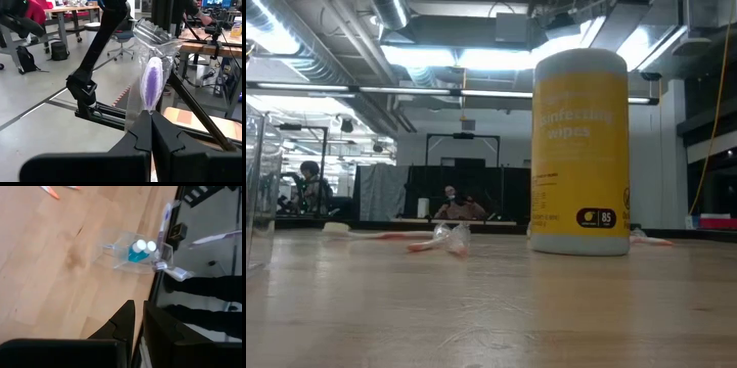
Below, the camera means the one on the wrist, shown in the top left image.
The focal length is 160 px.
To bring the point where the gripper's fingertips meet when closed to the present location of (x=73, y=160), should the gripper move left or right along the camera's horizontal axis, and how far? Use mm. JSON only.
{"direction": "left", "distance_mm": 30}

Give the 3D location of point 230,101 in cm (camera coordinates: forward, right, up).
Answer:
(157.1, 112.1, -10.6)

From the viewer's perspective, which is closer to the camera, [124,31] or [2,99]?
[2,99]

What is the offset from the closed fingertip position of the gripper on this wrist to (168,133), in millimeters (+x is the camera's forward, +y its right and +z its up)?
(-36, 1, -1)

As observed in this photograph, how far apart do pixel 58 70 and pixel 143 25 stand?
10.698 feet

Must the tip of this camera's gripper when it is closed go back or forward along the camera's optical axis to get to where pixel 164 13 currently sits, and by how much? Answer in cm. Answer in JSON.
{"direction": "forward", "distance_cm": 21.2}

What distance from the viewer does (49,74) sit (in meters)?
3.007

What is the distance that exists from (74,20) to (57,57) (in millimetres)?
1376

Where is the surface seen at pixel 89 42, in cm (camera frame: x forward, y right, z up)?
(434.0, -79.5, 125.5)

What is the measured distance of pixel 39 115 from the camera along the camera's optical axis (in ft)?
6.561

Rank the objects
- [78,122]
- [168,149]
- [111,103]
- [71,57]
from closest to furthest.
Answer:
[168,149], [78,122], [111,103], [71,57]

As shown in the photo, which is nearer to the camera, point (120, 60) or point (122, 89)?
point (122, 89)

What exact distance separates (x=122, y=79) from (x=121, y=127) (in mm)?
2264

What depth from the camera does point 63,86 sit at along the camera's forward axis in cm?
260.9

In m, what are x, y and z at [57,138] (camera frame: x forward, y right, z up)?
(1.657, -0.616, -0.464)

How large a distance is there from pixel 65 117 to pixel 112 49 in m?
2.567

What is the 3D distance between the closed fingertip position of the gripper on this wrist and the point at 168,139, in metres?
0.041

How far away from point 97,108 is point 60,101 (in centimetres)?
178.7

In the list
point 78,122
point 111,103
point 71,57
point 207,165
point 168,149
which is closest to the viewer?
point 207,165

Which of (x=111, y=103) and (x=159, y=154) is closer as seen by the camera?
(x=159, y=154)

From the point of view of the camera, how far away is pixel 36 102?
7.358 feet

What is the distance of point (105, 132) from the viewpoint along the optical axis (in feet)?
5.561

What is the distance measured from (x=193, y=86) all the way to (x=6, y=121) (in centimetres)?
222.3

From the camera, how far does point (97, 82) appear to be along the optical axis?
8.861 ft

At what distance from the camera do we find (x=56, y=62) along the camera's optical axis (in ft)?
11.588

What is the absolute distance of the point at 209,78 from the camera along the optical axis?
226.8 centimetres

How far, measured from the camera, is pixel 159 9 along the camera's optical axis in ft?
1.046
